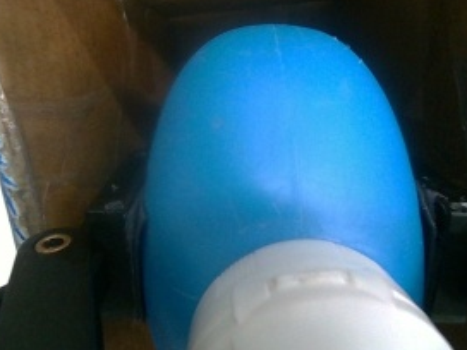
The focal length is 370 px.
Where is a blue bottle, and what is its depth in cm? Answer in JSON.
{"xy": [278, 163], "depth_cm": 7.1}
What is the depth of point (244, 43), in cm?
8.2
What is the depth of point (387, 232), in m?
0.073
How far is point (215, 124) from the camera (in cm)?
7.5
